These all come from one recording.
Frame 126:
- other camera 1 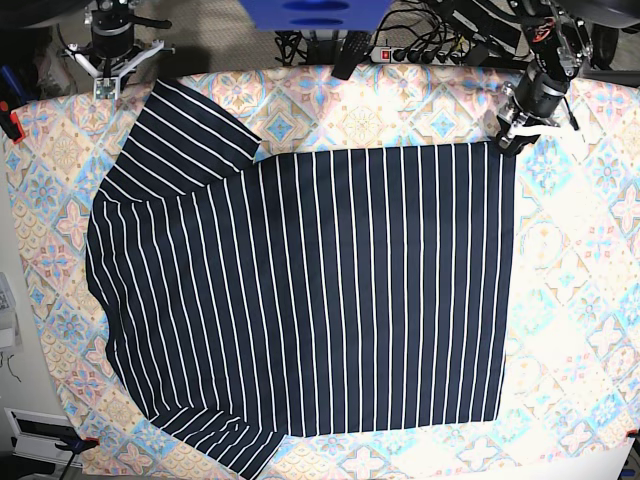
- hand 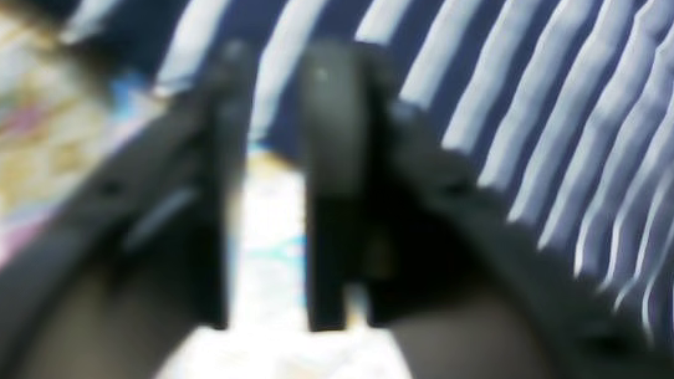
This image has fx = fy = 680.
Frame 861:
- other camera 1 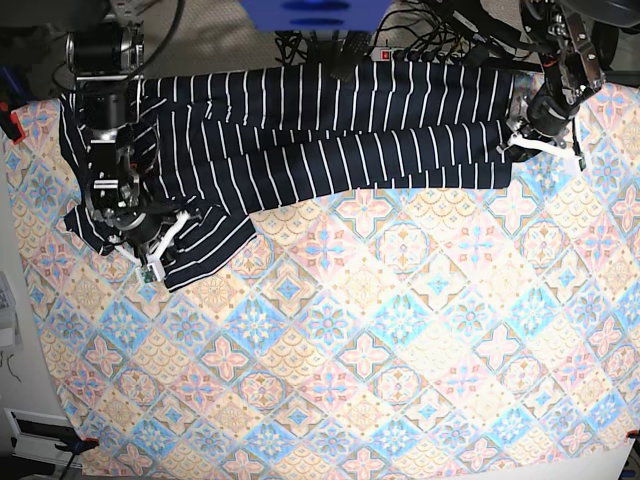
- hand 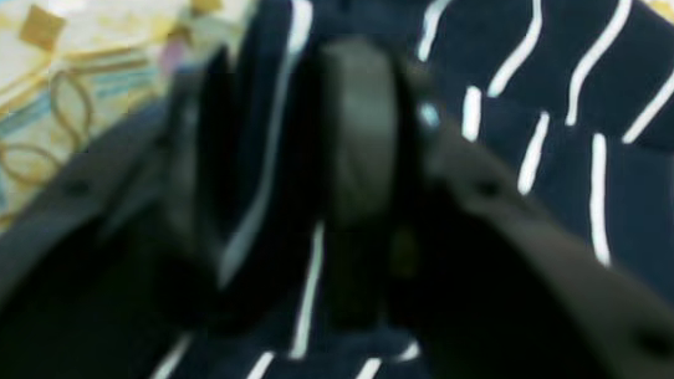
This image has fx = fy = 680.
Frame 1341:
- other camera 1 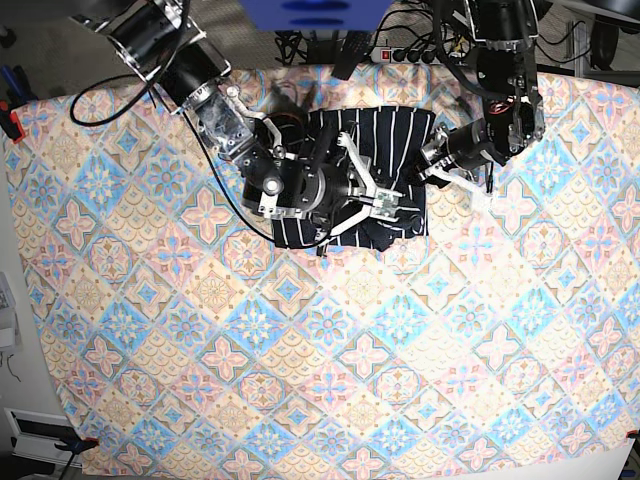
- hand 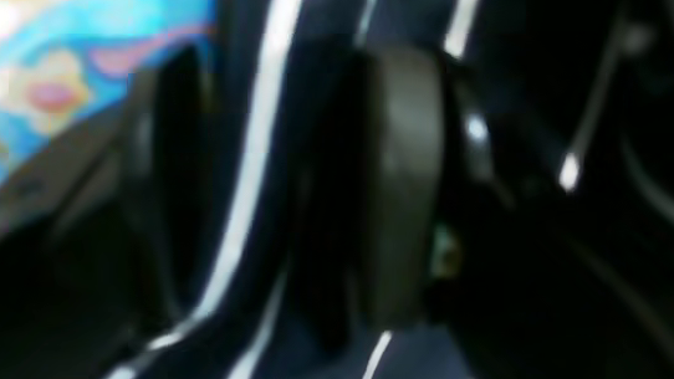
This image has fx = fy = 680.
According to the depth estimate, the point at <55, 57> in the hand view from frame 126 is fifteen centimetres from the camera.
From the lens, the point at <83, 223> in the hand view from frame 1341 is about eight centimetres away.
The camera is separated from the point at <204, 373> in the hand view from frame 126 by twenty centimetres.
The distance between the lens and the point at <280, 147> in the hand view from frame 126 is twenty centimetres.
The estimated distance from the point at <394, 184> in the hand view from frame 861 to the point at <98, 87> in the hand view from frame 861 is eight centimetres.
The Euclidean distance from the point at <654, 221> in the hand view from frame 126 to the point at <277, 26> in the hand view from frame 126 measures twenty-four centimetres.
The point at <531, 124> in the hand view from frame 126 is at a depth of twenty-seven centimetres.
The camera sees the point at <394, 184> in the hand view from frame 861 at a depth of nine centimetres.
